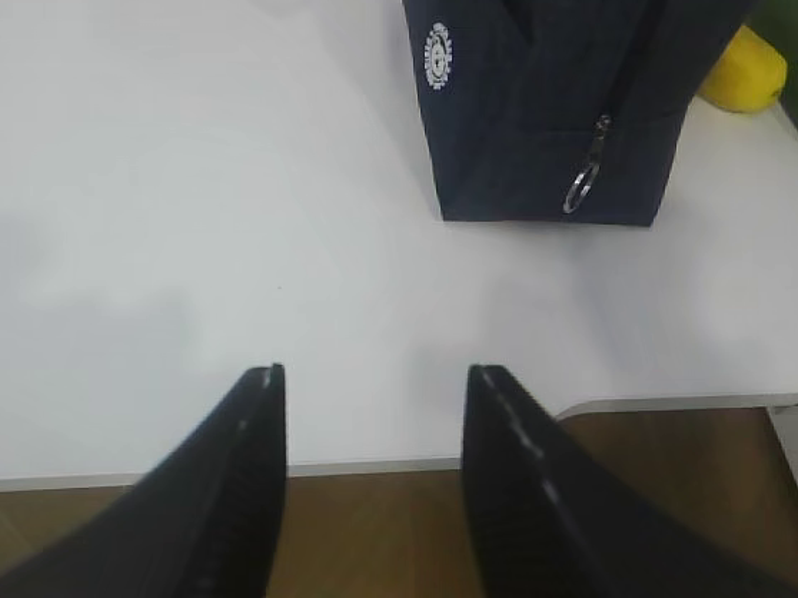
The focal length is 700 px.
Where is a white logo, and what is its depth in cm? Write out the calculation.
Pixel: (438, 50)
Opposite edges: (439, 23), (439, 89)
Size in pixels = 89 − 23 = 66 px
Real size ≈ 3.6 cm
Distance from the camera = focal length × real size ÷ size in pixels = 700 × 3.6 ÷ 66 = 38.2 cm
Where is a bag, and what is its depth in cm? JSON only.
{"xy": [568, 32], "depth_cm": 30.9}
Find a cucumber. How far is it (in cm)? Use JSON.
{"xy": [784, 19], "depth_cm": 47.8}
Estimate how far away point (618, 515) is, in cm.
7.5
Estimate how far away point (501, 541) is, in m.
0.10
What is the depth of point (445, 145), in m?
0.40
